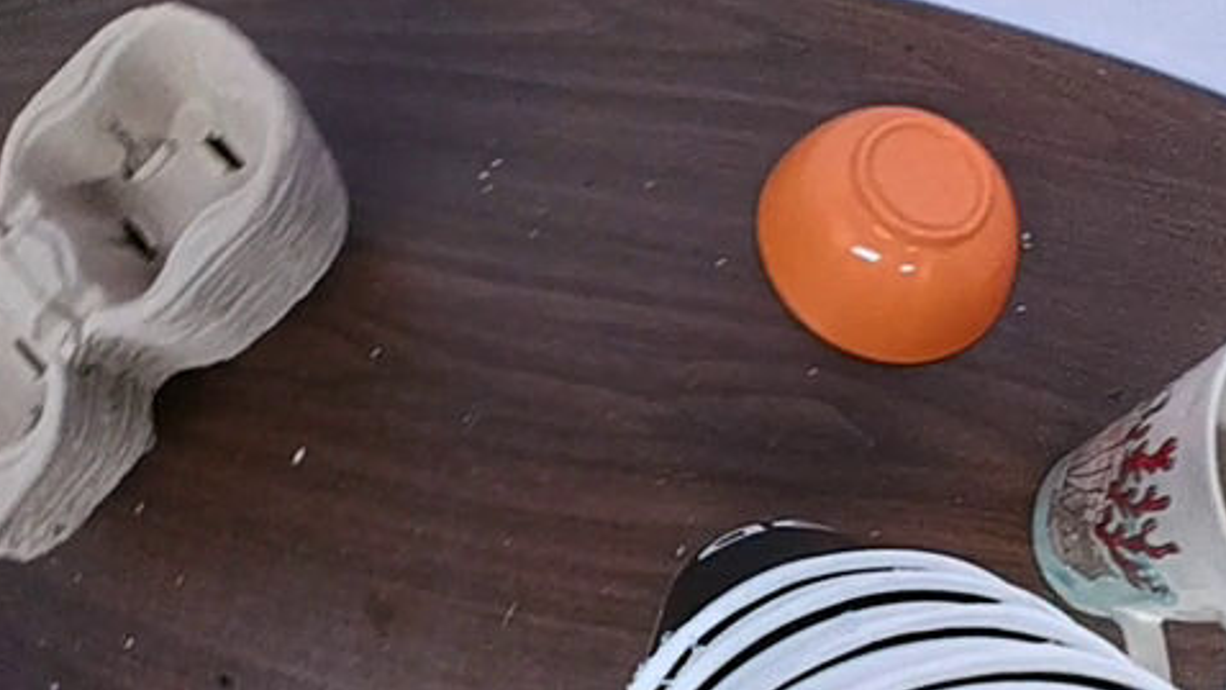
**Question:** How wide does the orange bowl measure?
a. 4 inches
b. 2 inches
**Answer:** a.

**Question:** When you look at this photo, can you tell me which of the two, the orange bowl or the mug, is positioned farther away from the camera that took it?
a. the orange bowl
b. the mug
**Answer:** a.

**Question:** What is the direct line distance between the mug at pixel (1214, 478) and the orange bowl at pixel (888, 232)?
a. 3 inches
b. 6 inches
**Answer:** b.

